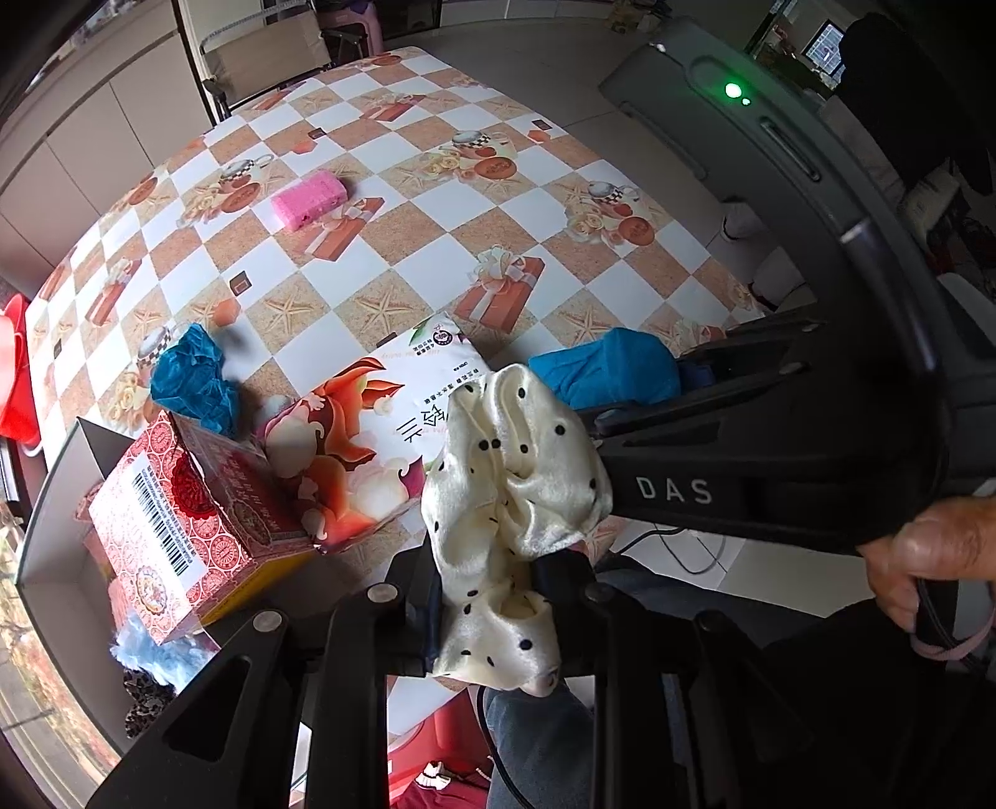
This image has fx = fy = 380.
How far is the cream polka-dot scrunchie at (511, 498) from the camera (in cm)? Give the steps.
Physical span: about 3.6 cm
Edges: (420, 502), (568, 548)
Span in pixels = sqrt((568 - 420)^2 + (548 - 502)^2) = 155 px
Distance from the camera = focal length * physical span / span in pixels = 380 * 3.6 / 155 = 8.8 cm
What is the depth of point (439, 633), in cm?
7.3
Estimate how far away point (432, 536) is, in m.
0.081
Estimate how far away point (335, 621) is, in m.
0.066
